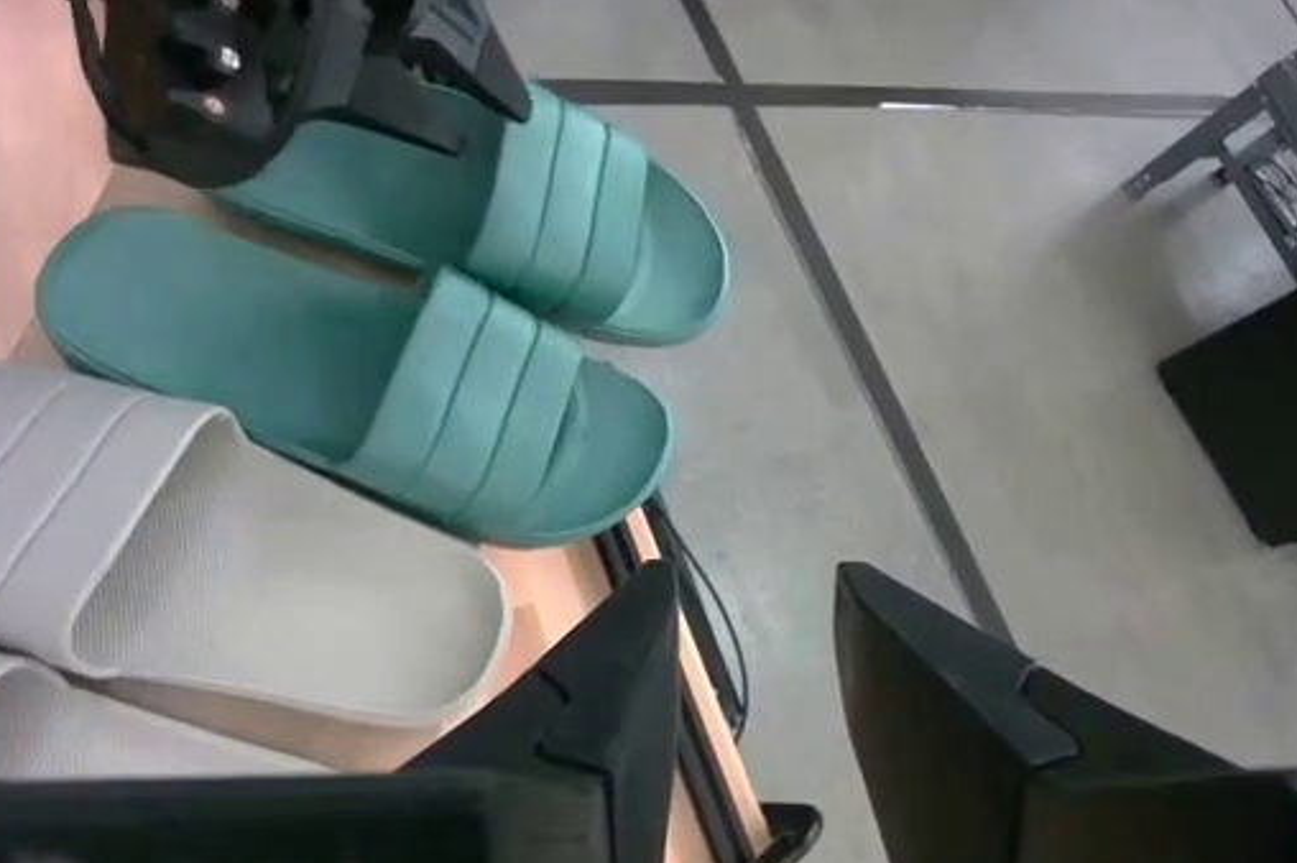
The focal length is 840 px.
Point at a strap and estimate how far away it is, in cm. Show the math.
Position in the image: (24, 486)
Edges: (6, 645), (68, 376)
Span in pixels = √((68 − 6)² + (645 − 376)²) = 276 px
True span ≈ 9.4 cm
Distance from the camera = focal length × true span / span in pixels = 840 × 9.4 / 276 = 28.6 cm
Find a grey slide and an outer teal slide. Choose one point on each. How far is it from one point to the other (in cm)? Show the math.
Grey slide: pixel (210, 570), depth ≈ 30.6 cm
Outer teal slide: pixel (422, 391), depth ≈ 33.0 cm
Offset across the image ≈ 9.8 cm
Depth offset = 33.0 − 30.6 = 2.4 cm
Total distance = √(offset across the image² + depth offset²) = √(9.8² + 2.4²) = 10.1 cm
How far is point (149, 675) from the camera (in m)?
0.29
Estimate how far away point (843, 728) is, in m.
1.52
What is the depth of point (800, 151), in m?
2.10
